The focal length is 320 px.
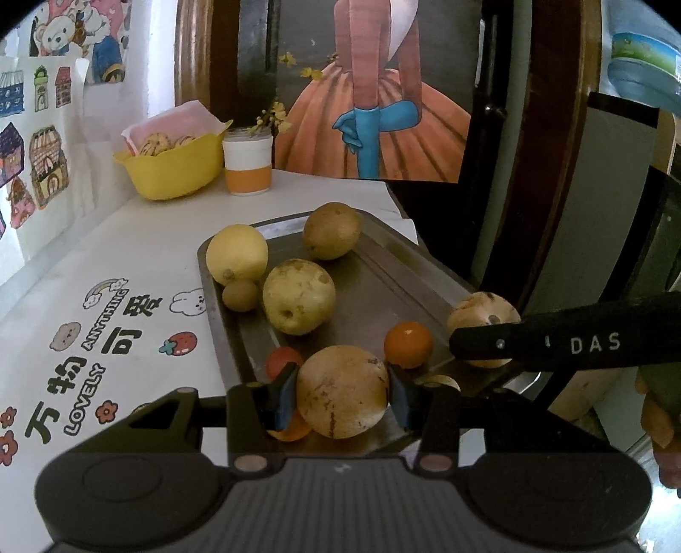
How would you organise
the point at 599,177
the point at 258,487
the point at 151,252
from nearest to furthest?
1. the point at 258,487
2. the point at 151,252
3. the point at 599,177

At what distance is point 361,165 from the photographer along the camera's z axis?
0.858 meters

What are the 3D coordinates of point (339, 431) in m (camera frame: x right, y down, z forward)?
(-0.002, 0.057, 0.125)

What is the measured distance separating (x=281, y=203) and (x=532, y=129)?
2.534 ft

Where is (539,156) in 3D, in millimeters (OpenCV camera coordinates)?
(549, -389, 692)

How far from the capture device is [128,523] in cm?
3.4

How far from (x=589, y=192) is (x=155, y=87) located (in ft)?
3.155

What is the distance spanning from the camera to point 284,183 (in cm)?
52.8

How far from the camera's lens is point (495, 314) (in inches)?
6.81

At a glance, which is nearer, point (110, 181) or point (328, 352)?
point (328, 352)

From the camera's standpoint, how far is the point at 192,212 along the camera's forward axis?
1.367ft

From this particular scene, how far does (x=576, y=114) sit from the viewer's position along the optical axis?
0.507 m

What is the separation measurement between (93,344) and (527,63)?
1.155 metres

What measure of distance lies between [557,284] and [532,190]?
0.286 m

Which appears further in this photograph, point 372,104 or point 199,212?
point 372,104

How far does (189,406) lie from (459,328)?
147mm

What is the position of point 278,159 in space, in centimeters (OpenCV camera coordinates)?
(-17.7, -37.6, 80.0)

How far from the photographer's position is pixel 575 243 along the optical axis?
1.945ft

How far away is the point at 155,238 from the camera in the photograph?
352mm

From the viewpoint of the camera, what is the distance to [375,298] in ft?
0.868

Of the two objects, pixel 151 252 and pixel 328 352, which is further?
pixel 151 252

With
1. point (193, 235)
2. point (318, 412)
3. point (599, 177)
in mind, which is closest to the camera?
point (318, 412)

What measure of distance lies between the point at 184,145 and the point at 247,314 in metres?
0.311
